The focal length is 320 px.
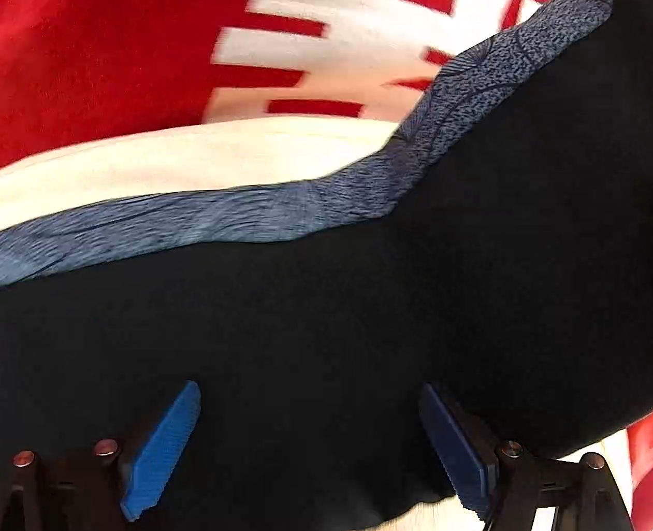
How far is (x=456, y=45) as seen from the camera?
17.6cm

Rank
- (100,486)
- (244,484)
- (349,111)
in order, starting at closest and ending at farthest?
(100,486)
(244,484)
(349,111)

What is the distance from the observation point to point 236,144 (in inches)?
7.46

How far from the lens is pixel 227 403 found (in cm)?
12.1

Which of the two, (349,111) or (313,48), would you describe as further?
(349,111)

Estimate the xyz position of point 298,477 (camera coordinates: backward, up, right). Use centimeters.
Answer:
(-11.2, -8.8, -1.1)

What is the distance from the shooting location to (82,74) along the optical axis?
11.9 cm

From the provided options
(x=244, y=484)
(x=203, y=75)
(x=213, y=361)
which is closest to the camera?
(x=244, y=484)

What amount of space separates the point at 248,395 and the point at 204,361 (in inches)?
0.96

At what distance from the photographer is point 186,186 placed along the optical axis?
6.55 inches

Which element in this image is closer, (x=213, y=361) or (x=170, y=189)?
(x=213, y=361)

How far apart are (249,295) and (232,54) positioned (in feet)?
0.468

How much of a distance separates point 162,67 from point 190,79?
2.1cm

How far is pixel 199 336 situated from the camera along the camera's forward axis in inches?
5.16

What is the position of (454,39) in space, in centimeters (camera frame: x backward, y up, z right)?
(-17.2, 16.3, 9.2)

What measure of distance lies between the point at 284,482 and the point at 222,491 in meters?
0.027

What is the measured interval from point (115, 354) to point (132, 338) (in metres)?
0.012

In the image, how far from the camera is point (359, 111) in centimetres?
23.4

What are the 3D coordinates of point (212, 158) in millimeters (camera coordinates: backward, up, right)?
(-179, 67, -69)

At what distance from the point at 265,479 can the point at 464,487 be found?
81 mm

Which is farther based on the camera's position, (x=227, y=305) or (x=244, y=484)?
(x=227, y=305)

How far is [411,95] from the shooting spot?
22.5cm

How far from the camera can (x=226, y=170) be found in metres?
0.179
